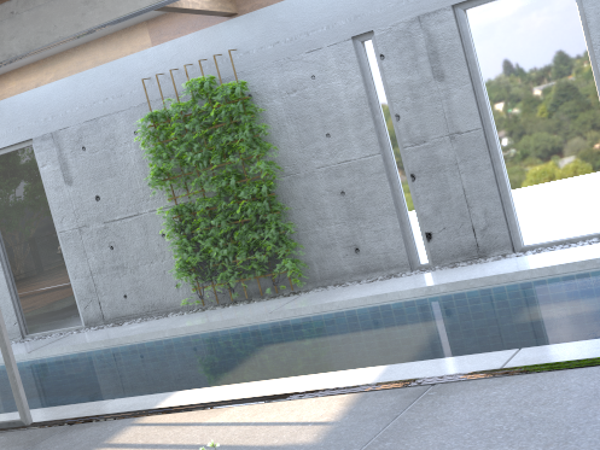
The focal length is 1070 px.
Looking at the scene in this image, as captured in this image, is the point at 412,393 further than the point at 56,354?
No

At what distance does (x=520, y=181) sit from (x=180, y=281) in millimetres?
4072

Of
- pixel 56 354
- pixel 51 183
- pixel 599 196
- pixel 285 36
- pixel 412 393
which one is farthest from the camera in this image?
pixel 51 183

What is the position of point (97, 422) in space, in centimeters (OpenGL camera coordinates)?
(-150, -147, -786)

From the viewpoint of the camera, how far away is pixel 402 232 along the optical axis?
36.5 ft

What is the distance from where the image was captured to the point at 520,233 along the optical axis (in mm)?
10612

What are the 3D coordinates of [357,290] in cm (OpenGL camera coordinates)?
(58, -66, -1083)

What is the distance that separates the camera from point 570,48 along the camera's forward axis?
33.0 feet

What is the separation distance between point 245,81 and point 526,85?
2.96 m

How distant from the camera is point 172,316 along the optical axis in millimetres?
12412

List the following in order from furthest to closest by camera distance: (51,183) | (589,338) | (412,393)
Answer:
1. (51,183)
2. (589,338)
3. (412,393)

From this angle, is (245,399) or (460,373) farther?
(245,399)

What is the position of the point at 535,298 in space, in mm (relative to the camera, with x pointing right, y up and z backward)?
(1859, -584, -8619)

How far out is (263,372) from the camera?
8.45 meters

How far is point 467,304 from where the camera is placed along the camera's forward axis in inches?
357

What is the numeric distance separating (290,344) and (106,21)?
137 inches

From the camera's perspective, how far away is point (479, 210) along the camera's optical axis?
35.0 feet

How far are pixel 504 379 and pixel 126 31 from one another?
296 inches

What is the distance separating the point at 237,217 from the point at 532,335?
4.93m

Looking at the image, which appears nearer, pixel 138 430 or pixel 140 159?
pixel 138 430

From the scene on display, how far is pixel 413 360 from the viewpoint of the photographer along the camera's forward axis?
758cm

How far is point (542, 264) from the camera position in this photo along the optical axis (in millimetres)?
9588

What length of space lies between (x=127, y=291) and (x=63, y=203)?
1.38 meters
